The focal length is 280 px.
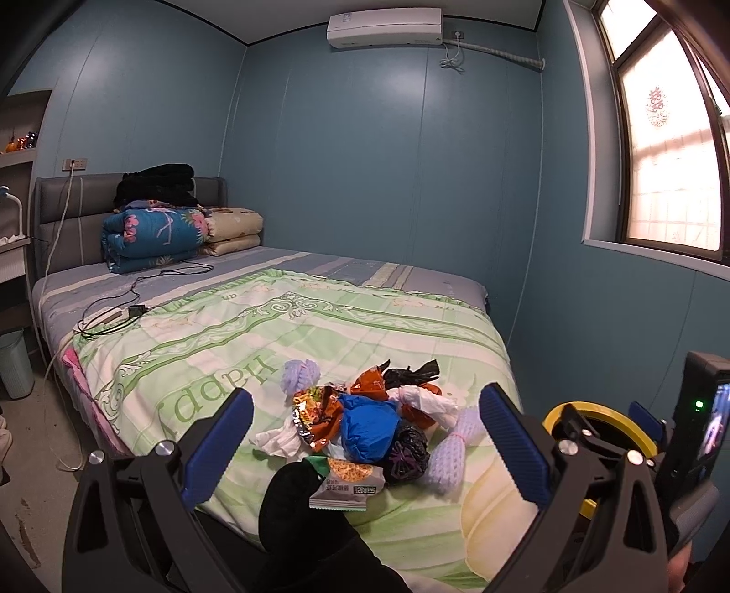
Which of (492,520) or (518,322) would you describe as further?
(518,322)

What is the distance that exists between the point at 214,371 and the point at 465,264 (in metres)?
1.703

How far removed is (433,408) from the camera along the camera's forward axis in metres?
0.325

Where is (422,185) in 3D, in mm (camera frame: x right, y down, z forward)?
(391, -844, 1741)

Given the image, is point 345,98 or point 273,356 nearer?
point 273,356

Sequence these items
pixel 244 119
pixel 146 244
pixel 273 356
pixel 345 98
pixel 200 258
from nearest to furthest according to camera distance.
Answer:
pixel 273 356
pixel 146 244
pixel 200 258
pixel 345 98
pixel 244 119

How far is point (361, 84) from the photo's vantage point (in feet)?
5.339

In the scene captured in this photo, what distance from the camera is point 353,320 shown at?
0.769 metres

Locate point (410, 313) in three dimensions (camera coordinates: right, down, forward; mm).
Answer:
(135, 9, 827)

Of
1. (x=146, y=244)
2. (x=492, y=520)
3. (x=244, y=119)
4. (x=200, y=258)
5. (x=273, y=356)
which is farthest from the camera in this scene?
(x=244, y=119)

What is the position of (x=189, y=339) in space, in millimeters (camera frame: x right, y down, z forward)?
(-401, 66, 547)

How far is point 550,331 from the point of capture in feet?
3.632

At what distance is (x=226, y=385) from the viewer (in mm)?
418

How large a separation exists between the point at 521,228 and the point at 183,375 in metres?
1.918

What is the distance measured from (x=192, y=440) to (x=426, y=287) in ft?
4.423

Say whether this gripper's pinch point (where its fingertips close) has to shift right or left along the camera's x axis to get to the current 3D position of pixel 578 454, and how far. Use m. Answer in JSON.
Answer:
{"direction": "right", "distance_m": 0.068}

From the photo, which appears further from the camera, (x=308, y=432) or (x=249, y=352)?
(x=249, y=352)

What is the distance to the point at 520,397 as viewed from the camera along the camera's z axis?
128.3 cm

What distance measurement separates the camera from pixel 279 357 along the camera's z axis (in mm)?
540

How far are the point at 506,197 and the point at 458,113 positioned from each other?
678 mm

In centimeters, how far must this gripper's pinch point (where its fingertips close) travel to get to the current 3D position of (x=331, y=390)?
23.3

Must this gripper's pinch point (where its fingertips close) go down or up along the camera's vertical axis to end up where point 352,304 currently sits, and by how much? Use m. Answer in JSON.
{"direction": "up", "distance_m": 0.052}

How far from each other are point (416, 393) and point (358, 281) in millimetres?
1042

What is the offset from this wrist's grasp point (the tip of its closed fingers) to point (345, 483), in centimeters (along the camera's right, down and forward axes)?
(-1.9, 13.2, 10.1)

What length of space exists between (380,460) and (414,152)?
6.287 ft

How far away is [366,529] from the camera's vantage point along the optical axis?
0.230 m

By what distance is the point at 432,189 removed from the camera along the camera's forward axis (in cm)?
172.5
